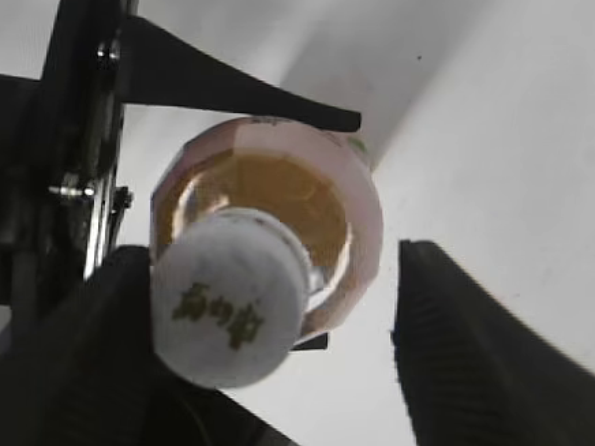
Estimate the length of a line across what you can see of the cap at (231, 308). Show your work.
Actual span ≈ 3.2 cm
Endpoints: (231, 209), (231, 386)
Span in the image = 386 − 209 = 177 px
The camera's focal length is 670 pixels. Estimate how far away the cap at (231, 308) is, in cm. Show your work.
Distance from the camera = focal length × actual span ÷ span in the image = 670 × 3.2 ÷ 177 = 12.1 cm
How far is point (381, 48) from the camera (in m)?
0.33
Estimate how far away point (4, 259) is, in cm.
16.9
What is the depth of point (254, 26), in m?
0.34
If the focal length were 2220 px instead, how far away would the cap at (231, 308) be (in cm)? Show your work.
Distance from the camera = focal length × actual span ÷ span in the image = 2220 × 3.2 ÷ 177 = 40.1 cm
